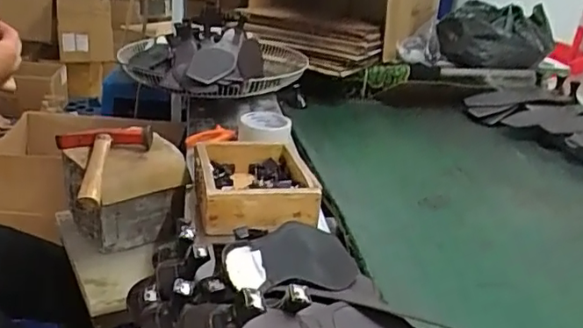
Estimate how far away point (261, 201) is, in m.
0.794
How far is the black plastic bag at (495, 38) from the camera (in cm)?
164.3
